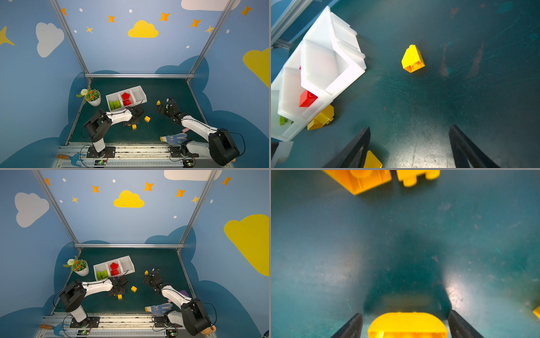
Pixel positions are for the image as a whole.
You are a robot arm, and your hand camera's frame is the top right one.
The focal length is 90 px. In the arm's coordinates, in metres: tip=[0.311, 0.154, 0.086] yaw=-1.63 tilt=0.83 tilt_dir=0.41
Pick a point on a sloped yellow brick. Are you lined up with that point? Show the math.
Sloped yellow brick: at (413, 59)
Where the gripper would land, going straight down: (423, 120)
Gap right in the picture ≈ -0.006 m
Gap up in the picture ≈ 0.093 m
Picture right, in the arm's axes = (cos(yaw), sin(yaw)) = (cos(-1.63), sin(-1.63)) = (-0.059, -0.998)
Picture up, in the arm's axes = (-sin(yaw), cos(yaw)) = (0.998, -0.059)
Move = gap right × picture right + gap up × picture up = -0.006 × (-0.059, -0.998) + 0.093 × (0.998, -0.059) = (0.093, 0.001) m
New position = tip + move = (0.311, 0.154) + (0.093, 0.001) = (0.404, 0.155) m
Length of the move = √(0.093² + 0.001²) = 0.093 m
Lined up (within 0.02 m)? 0.093 ≥ 0.02, so no
